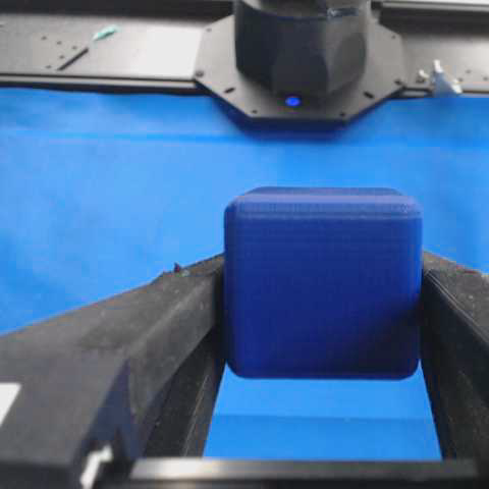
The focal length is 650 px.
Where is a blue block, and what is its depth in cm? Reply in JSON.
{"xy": [322, 269], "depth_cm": 13.8}
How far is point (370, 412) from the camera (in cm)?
40.4
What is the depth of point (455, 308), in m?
0.12
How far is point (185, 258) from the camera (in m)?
0.48
